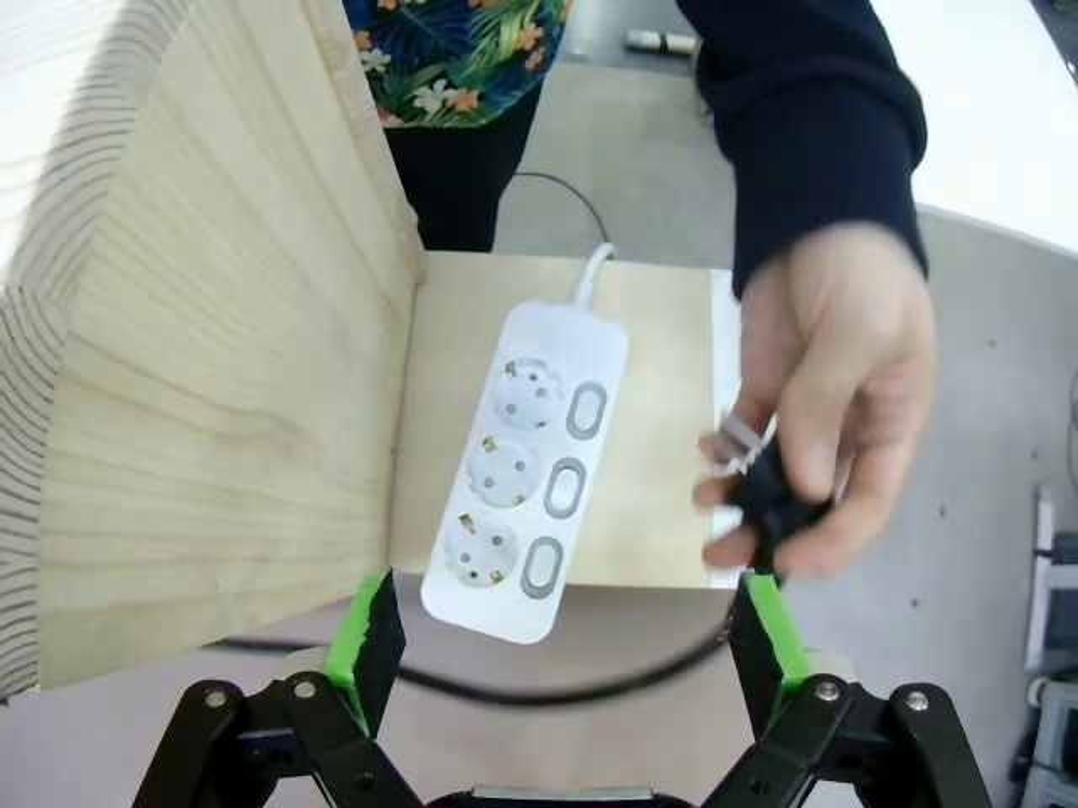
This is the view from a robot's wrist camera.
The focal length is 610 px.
(1) How big is the white power strip along its longest side?
Solution: 174 mm.
(2) How wide do my fingers need to spread to hold the white power strip?
Solution: 67 mm.
(3) Say the depth of the white power strip.
Solution: 312 mm.
